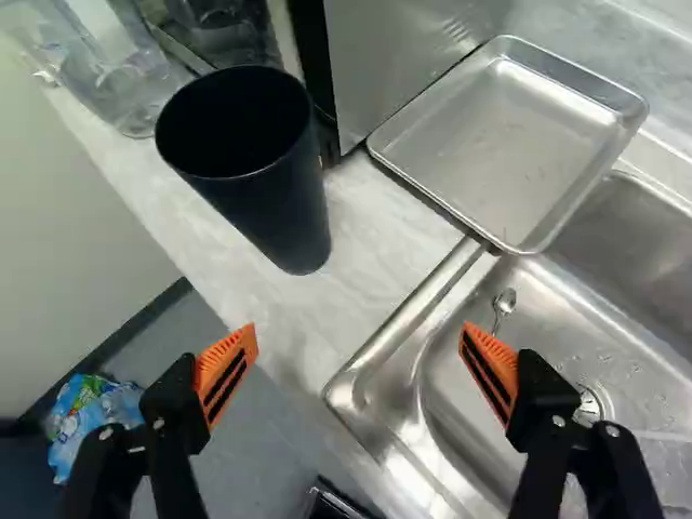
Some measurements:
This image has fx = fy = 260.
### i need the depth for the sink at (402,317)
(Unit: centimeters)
Depth: 26.7 cm.

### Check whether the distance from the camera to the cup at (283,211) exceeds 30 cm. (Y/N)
N

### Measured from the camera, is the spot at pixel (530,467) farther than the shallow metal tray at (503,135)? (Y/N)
N

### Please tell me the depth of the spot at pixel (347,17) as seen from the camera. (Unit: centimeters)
I'd estimate 19.2 cm.

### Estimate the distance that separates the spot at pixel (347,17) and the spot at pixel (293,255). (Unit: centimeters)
Somewhere around 19.0 cm.

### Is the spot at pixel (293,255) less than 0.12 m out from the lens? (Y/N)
N

